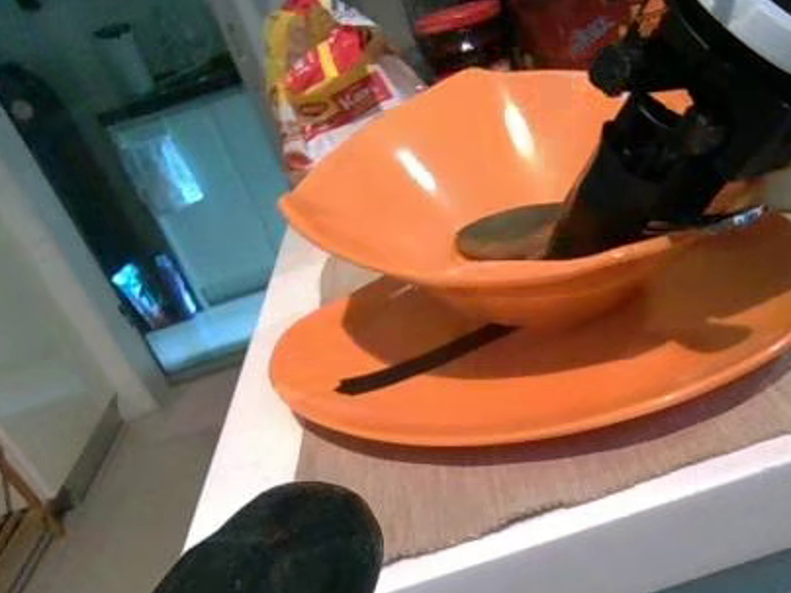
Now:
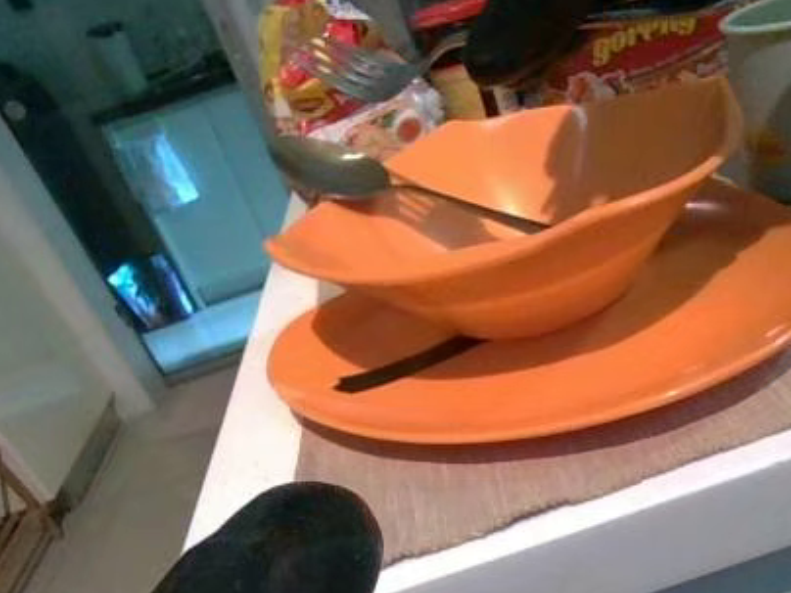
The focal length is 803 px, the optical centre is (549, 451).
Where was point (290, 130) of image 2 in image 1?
[295, 134]
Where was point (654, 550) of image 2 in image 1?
[648, 553]
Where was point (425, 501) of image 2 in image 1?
[423, 503]
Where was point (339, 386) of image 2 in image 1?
[340, 388]
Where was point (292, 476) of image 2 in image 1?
[293, 476]
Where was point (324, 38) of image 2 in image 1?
[329, 43]
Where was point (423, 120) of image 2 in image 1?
hidden
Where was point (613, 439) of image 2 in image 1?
[609, 443]
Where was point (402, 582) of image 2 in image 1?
[399, 581]
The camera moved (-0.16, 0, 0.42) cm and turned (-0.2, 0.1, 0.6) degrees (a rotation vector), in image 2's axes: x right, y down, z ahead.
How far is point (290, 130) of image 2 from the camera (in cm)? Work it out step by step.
Match in image 1: (295, 134)
Lens distortion: small
Without the rotation = (295, 134) rotated by (0.2, -0.1, -0.6) degrees = (290, 133)
Parallax in y = 133 - 130 = 3 px, too small to triangulate
Depth ≈ 48.2 cm
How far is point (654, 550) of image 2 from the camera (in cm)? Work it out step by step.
Match in image 1: (648, 553)
Lens distortion: small
Without the rotation = (648, 553) rotated by (0.2, -0.1, -0.6) degrees = (648, 549)
Parallax in x = 648 - 654 = -6 px, too small to triangulate
Depth ≈ 23.6 cm
